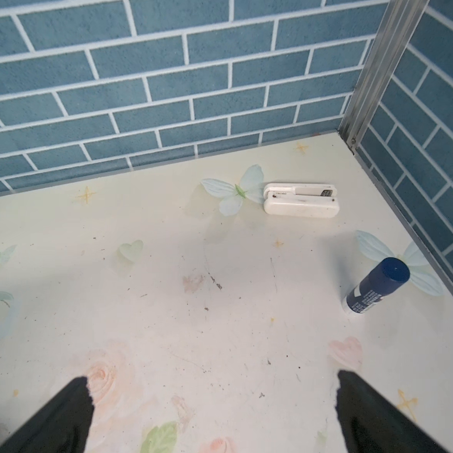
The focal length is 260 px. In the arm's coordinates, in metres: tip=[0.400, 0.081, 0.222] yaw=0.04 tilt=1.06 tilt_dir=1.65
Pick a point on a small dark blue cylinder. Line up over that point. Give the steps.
Small dark blue cylinder: at (384, 280)
Going straight down, the gripper lands at: (222, 412)
Error right in the picture ≈ 0.158 m
Error up in the picture ≈ 0.097 m
Picture right, in the arm's axes = (cos(yaw), sin(yaw)) = (cos(0.04), sin(0.04)) = (0.999, 0.040)
Picture up, in the arm's axes = (-sin(yaw), cos(yaw)) = (-0.040, 0.999)
Move = error right × picture right + error up × picture up = 0.158 × (0.999, 0.040) + 0.097 × (-0.040, 0.999) = (0.154, 0.103) m
New position = tip + move = (0.400, 0.081) + (0.154, 0.103) = (0.554, 0.184) m
Length of the move = √(0.154² + 0.103²) = 0.185 m
Already lined up (within 0.02 m)? 0.185 ≥ 0.02, so no
